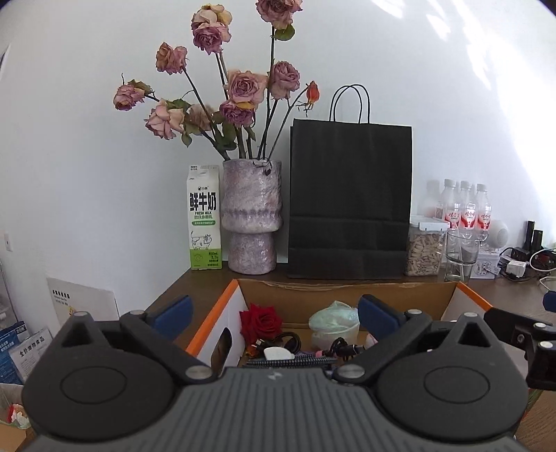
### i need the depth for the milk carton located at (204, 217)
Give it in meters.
0.549 meters

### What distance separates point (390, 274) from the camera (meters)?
0.517 meters

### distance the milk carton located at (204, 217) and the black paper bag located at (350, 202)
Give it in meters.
0.309 meters

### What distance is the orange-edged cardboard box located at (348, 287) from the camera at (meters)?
0.329 meters

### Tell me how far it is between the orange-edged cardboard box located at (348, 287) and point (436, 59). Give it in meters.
0.681 meters

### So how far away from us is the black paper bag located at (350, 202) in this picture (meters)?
0.505 meters

